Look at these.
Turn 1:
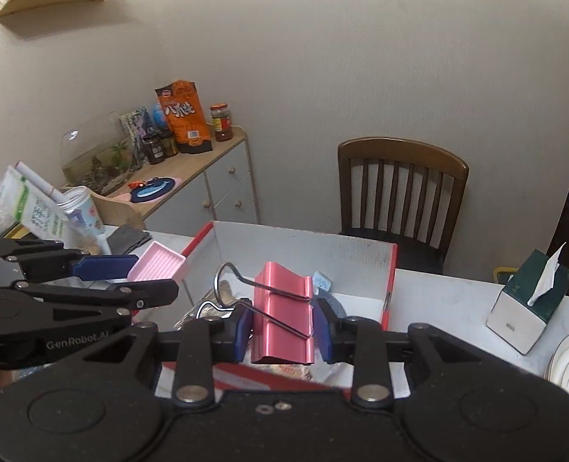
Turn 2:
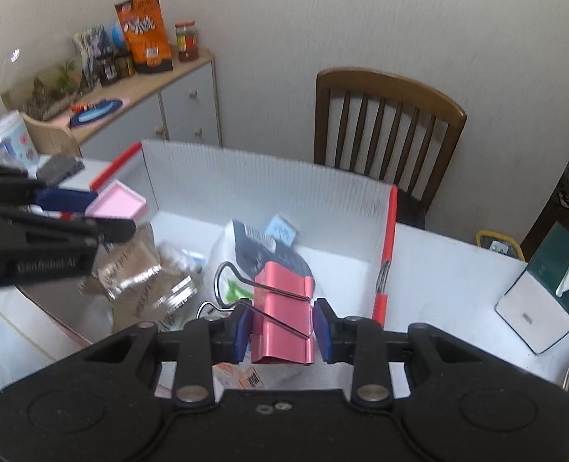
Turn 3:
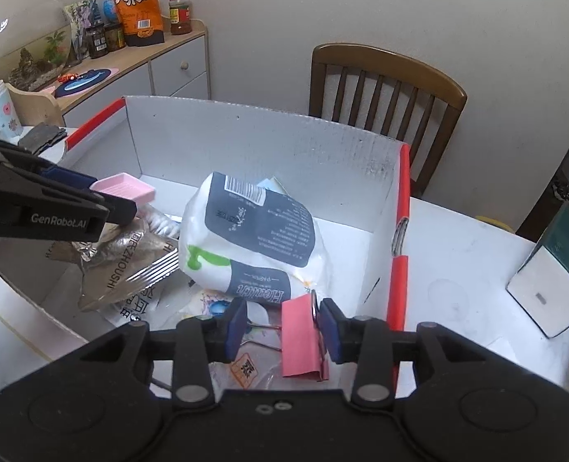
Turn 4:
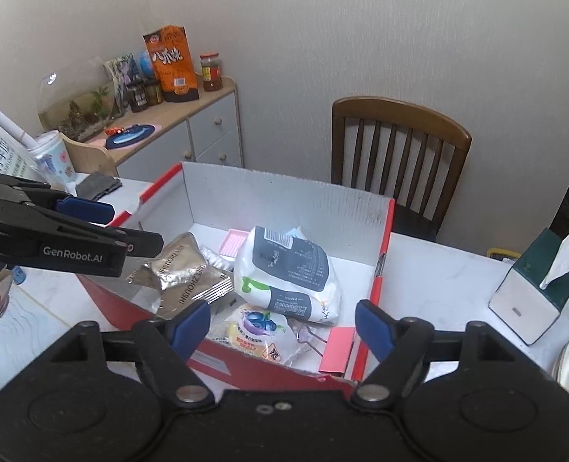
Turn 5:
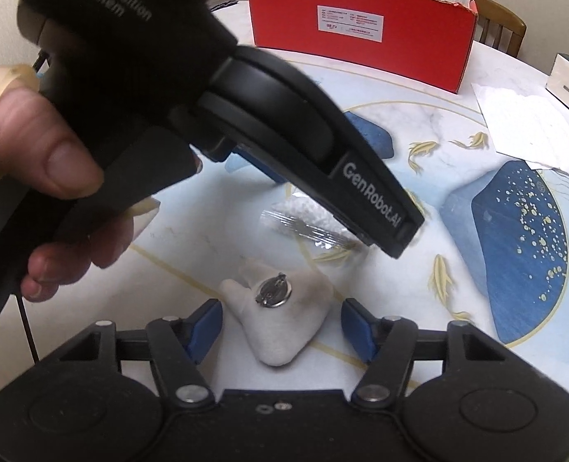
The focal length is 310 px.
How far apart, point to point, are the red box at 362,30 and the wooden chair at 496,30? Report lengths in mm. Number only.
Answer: 905
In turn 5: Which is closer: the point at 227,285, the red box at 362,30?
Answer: point at 227,285
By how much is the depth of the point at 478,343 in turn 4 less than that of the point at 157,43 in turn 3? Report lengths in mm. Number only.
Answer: 625
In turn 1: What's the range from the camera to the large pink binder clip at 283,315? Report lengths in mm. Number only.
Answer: 134
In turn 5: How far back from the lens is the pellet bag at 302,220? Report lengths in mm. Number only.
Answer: 203
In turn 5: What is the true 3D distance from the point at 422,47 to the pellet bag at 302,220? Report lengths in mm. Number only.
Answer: 250
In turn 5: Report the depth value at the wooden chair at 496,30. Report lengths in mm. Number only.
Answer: 703
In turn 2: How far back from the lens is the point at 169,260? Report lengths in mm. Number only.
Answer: 270
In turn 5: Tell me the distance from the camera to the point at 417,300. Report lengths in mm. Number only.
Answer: 166
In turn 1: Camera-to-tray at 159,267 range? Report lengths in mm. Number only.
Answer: 216
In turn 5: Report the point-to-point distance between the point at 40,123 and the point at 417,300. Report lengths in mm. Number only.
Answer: 193
